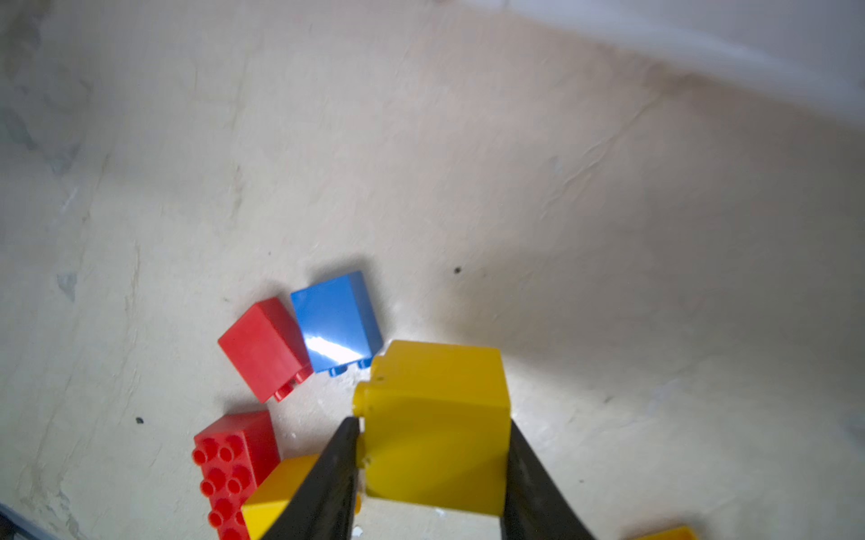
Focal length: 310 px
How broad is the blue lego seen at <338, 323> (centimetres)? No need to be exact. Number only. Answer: 4
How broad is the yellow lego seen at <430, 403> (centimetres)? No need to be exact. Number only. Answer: 4
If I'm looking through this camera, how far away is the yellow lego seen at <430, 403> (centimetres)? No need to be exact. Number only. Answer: 8
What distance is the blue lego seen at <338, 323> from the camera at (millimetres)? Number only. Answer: 146
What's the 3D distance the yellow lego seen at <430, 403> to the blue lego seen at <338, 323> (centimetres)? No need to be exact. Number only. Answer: 8
